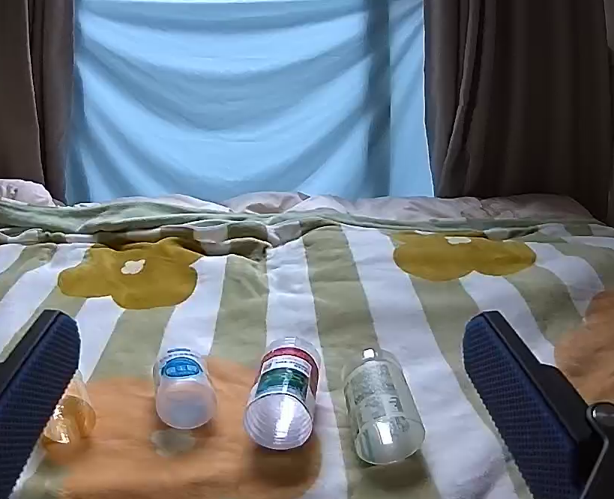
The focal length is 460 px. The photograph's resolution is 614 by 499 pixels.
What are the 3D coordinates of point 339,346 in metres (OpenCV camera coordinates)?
(0.042, 0.122, 0.568)

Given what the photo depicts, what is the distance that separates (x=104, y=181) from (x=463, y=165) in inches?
40.95

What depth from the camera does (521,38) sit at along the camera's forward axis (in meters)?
1.039

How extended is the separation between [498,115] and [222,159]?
78.9 cm

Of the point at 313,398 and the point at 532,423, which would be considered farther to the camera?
the point at 313,398

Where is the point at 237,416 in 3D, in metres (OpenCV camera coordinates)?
(-0.067, 0.171, 0.440)

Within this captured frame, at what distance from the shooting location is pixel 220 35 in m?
1.178

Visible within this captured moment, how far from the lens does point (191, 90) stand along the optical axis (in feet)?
3.996

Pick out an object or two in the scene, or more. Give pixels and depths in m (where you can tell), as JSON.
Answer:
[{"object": "blue cloth", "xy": [245, 94], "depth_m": 1.239}, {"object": "pale label", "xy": [381, 405], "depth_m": 0.377}, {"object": "red-and-green-labelled cup", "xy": [283, 394], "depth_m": 0.378}, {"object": "blue-labelled clear cup", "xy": [183, 386]}]

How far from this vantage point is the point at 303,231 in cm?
85.6

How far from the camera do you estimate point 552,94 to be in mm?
1116

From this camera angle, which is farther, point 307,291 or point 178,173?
point 178,173

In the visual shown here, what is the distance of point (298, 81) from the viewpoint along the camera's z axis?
124.3 centimetres

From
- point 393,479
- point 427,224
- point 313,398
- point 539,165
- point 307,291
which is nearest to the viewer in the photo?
point 393,479

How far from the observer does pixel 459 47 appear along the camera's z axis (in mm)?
1079

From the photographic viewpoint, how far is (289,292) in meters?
0.695

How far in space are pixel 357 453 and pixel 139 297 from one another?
0.423 meters

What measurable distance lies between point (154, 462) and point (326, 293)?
1.187 feet
